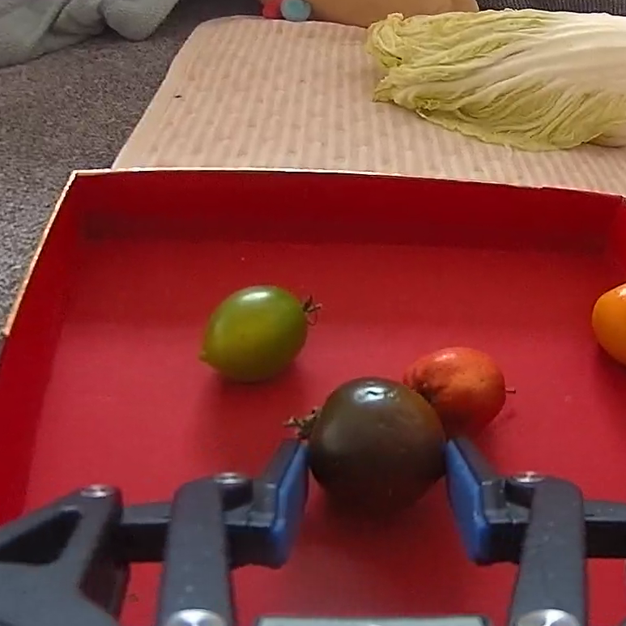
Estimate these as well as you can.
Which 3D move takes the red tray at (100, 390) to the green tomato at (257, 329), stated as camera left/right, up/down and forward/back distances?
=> Right: 5.4 centimetres, up: 2.1 centimetres and forward: 0.0 centimetres.
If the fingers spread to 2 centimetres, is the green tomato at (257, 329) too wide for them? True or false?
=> True.
